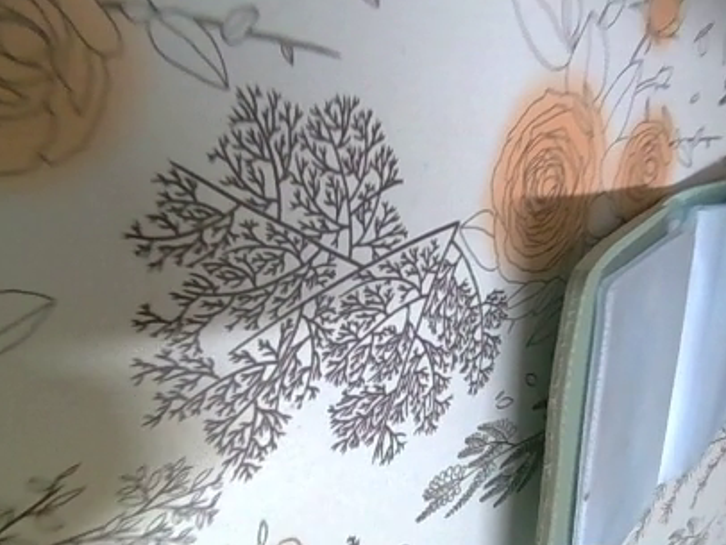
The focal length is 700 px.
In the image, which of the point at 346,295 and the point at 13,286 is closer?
the point at 13,286

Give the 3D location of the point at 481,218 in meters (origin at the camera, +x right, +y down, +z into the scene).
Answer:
(0.023, -0.010, 0.135)

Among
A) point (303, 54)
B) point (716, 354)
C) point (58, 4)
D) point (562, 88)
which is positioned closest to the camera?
point (58, 4)

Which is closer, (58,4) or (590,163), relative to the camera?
(58,4)

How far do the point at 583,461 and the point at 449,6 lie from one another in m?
0.101

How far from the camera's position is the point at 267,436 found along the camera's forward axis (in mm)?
112

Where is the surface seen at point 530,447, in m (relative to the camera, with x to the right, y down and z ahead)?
(0.042, 0.044, 0.170)

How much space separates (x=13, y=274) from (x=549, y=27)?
0.103 m

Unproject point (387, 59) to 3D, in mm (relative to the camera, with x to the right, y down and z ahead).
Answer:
(4, -33, 110)

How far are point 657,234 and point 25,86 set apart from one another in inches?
5.29

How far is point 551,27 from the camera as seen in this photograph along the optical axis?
0.440ft

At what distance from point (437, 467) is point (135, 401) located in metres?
0.073

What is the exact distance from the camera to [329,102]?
10.5 cm

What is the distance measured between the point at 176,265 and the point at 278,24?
0.035 meters

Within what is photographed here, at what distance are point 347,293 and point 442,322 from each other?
0.086 feet

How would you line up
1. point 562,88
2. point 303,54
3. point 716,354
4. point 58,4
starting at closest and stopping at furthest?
point 58,4
point 303,54
point 562,88
point 716,354

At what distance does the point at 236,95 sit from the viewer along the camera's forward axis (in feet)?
0.311

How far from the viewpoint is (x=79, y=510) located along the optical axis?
94mm

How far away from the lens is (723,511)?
317mm

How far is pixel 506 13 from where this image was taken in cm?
12.5

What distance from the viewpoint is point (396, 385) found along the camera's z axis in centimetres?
13.0

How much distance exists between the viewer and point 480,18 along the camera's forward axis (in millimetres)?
121
